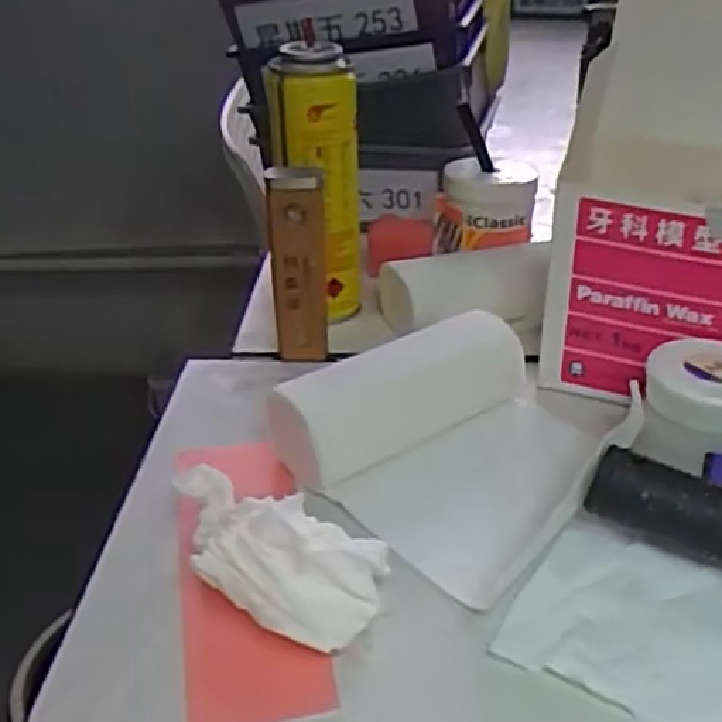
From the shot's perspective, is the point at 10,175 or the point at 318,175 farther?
the point at 10,175

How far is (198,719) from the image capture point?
0.915ft

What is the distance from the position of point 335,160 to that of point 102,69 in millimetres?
790

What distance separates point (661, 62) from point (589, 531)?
209 millimetres

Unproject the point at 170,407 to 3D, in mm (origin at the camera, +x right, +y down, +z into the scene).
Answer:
(-89, 22, 423)

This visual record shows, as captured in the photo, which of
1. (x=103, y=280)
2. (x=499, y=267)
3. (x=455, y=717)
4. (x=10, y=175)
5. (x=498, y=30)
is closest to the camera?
(x=455, y=717)

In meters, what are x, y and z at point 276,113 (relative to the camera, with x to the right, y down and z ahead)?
(-0.041, -0.121, 0.438)

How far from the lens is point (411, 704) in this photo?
0.939 feet

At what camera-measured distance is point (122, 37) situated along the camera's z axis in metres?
1.048

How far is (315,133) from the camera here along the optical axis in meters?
0.426

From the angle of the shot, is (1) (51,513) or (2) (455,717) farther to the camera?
(1) (51,513)

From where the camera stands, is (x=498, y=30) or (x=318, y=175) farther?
(x=498, y=30)

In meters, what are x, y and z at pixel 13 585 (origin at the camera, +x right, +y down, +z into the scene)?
(-0.580, 0.375, 1.532)

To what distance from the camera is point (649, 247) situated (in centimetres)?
37.0

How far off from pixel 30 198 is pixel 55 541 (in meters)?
0.594

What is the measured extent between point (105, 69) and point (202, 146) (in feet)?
0.533

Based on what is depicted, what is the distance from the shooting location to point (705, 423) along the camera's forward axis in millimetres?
345

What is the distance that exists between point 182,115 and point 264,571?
3.185 ft

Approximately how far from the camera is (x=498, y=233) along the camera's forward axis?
49.2 cm

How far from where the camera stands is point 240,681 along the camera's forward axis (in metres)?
0.290

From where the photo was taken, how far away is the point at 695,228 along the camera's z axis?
0.355m

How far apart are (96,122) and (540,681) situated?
1.094m

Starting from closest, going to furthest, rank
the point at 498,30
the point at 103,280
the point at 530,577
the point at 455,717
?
the point at 455,717
the point at 530,577
the point at 498,30
the point at 103,280
